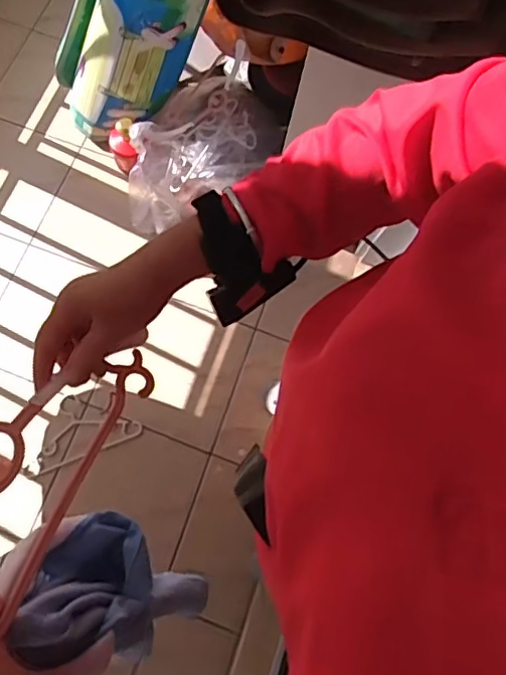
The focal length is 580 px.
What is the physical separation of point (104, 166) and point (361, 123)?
116.3 centimetres

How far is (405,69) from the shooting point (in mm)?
640

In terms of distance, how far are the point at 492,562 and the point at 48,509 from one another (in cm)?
121.3

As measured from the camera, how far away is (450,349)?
23.6 cm

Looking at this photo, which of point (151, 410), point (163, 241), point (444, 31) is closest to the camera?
point (163, 241)

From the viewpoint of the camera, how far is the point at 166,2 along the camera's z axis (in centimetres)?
99.6

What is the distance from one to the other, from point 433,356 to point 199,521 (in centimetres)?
115.8

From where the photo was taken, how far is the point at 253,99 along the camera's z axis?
4.210ft

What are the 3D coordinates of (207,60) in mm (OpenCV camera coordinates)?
(-118, -719, 1397)

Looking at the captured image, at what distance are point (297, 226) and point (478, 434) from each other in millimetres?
214

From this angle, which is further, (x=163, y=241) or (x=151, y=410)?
(x=151, y=410)

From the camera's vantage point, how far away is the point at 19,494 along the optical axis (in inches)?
49.68

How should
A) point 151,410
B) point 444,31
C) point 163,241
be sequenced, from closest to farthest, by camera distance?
point 163,241 → point 444,31 → point 151,410

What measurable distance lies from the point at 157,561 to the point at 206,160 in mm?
879

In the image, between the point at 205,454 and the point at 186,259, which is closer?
the point at 186,259

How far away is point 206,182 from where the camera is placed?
131.2 centimetres

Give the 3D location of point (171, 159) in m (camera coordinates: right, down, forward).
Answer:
(-0.193, -0.423, 1.299)

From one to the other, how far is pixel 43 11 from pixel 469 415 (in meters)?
1.665

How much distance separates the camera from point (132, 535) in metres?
0.632

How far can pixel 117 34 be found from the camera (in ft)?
3.459

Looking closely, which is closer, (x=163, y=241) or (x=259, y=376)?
(x=163, y=241)

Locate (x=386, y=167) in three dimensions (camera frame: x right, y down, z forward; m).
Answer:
(0.083, -0.109, 0.357)

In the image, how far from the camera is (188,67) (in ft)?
4.575
